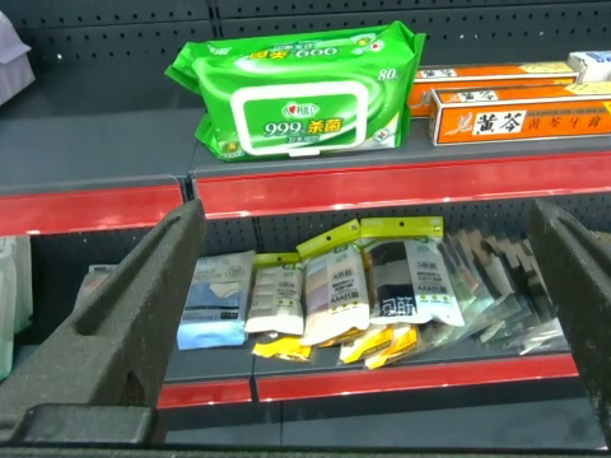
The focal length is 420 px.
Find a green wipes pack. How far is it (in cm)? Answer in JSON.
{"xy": [304, 90], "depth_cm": 34.4}
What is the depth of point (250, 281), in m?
0.773
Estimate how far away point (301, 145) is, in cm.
38.9
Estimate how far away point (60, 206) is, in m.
0.397
